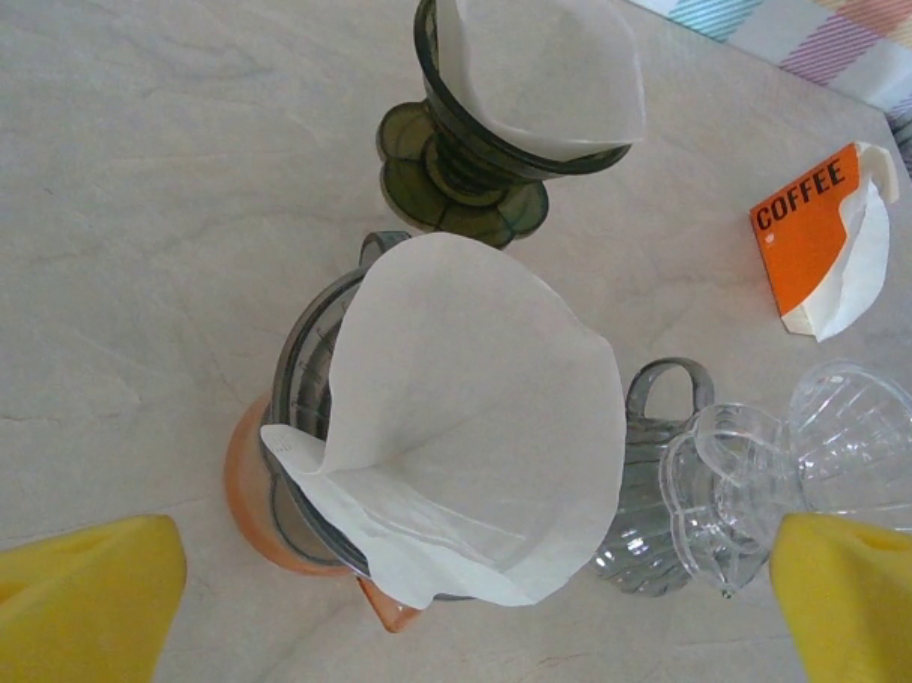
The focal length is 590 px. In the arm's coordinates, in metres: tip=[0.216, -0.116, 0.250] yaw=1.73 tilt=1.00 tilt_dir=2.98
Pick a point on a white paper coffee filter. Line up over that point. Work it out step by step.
White paper coffee filter: pixel (469, 473)
Where the gripper would land: (382, 571)
Gap right in the image ≈ 0.048 m
Gap up in the image ≈ 0.038 m
Image right, in the arm's axes = (cos(yaw), sin(yaw)) = (cos(1.73), sin(1.73)) = (-0.159, 0.987)
Image up, in the arm's axes = (-sin(yaw), cos(yaw)) = (-0.987, -0.159)
Move = gap right × image right + gap up × image up = 0.048 × (-0.159, 0.987) + 0.038 × (-0.987, -0.159) = (-0.045, 0.041) m
Target = tip + move = (0.216, -0.116) + (-0.045, 0.041) = (0.171, -0.075) m
Length of the move = √((-0.045)² + 0.041²) = 0.061 m
Lined up before the move (within 0.02 m)? 0.061 ≥ 0.02, so no
